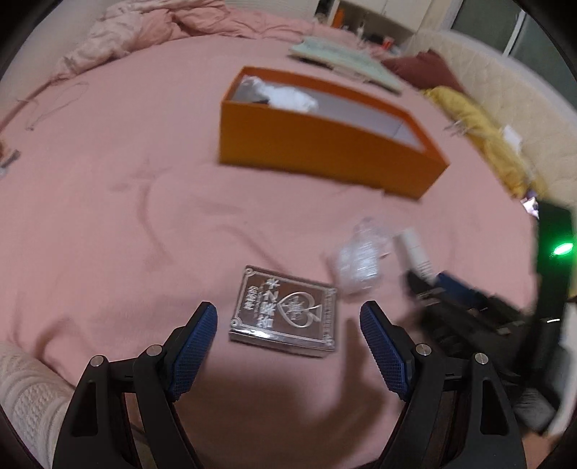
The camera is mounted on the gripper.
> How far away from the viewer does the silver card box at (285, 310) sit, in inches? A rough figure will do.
4 in.
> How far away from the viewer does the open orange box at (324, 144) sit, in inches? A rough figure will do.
7 in.
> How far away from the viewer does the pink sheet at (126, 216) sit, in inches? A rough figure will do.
6 in.
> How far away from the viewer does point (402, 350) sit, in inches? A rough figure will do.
3 in.
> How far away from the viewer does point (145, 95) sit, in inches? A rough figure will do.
10 in.
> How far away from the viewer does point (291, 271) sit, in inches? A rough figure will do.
6 in.
